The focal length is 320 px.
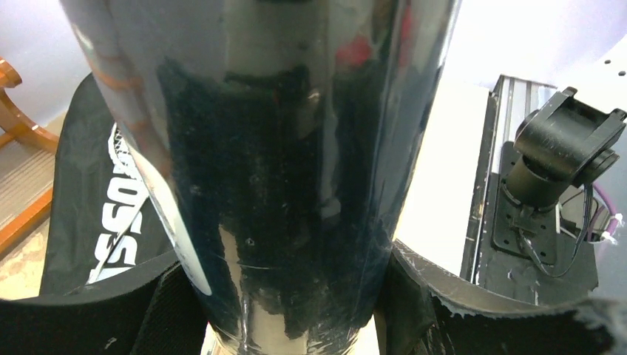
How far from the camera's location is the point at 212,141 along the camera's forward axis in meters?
0.049

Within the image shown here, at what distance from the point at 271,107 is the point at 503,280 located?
40.0 cm

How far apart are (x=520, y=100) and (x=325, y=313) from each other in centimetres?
63.7

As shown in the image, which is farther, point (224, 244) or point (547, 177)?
point (547, 177)

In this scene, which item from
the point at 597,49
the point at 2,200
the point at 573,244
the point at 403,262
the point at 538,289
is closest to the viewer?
the point at 403,262

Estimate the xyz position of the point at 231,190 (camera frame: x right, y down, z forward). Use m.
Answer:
(-0.015, 0.002, 0.055)

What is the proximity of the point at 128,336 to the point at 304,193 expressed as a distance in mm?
55

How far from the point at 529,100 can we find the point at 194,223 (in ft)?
2.199

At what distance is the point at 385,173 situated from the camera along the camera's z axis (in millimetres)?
61

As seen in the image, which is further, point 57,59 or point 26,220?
point 57,59

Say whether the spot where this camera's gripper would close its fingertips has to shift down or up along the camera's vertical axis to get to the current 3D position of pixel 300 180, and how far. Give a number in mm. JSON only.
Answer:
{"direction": "up", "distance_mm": 25}

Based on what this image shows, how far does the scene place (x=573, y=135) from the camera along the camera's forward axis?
31.3 centimetres

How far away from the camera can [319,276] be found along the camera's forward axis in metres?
0.072

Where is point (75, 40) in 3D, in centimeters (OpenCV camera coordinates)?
(-43.6, -25.2, 56.4)

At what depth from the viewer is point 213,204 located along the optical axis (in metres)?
0.058

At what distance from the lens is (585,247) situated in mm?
376

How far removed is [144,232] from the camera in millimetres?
399

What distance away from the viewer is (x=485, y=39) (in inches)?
22.88

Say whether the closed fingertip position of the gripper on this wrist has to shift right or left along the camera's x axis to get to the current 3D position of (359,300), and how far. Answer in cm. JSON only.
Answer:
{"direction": "right", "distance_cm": 1.9}

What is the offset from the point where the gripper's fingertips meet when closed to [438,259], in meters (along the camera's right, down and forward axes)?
(0.152, 0.070, 0.232)

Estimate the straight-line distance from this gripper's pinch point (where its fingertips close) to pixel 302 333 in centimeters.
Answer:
6.5

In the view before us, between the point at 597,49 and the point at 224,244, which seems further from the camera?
the point at 597,49

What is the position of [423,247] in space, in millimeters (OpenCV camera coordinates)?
(130, 82, 391)

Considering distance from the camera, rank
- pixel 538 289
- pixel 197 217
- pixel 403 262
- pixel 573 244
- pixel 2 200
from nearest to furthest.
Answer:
pixel 197 217 < pixel 403 262 < pixel 538 289 < pixel 573 244 < pixel 2 200

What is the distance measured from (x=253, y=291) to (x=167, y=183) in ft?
0.106

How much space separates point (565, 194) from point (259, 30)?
0.507 metres

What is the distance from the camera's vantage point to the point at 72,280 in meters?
0.359
